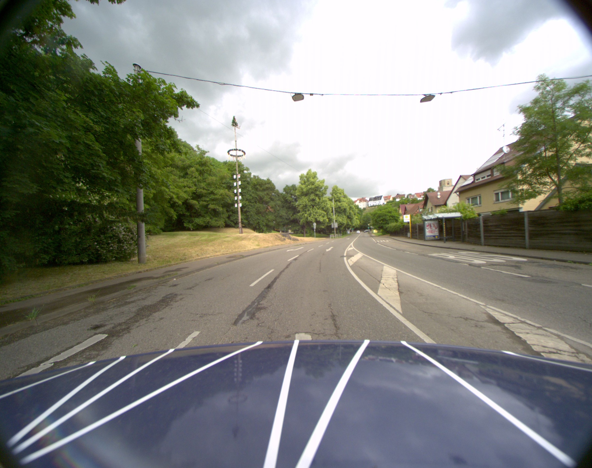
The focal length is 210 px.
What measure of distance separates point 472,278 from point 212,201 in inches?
1486

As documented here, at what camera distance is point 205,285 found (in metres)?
7.19

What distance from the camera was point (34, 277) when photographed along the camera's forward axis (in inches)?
311

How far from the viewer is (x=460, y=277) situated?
719 centimetres

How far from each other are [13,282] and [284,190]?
205 ft

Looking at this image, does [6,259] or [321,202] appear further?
[321,202]

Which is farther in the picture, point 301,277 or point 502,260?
point 502,260

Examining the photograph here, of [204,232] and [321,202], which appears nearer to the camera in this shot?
[204,232]

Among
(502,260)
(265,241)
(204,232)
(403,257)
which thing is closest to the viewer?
(502,260)

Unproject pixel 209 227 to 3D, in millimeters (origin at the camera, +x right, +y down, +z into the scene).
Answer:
(-17972, -1879, 42471)

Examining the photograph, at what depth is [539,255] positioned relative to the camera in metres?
9.91

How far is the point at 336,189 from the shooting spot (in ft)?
200

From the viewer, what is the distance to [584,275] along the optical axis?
6656mm

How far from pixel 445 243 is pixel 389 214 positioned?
3060 cm

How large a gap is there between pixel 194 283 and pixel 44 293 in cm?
389

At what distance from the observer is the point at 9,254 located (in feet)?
18.6

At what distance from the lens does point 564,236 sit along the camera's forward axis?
9.66 metres

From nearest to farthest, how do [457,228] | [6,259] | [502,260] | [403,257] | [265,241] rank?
1. [6,259]
2. [502,260]
3. [403,257]
4. [457,228]
5. [265,241]

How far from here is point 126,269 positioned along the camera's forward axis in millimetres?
9522

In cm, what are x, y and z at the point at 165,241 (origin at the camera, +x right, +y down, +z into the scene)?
(-1251, 48, 1981)

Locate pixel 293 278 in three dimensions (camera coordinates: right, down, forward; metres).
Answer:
(-0.15, 1.59, 7.79)

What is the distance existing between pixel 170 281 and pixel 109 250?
5.50 m

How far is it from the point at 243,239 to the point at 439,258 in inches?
789
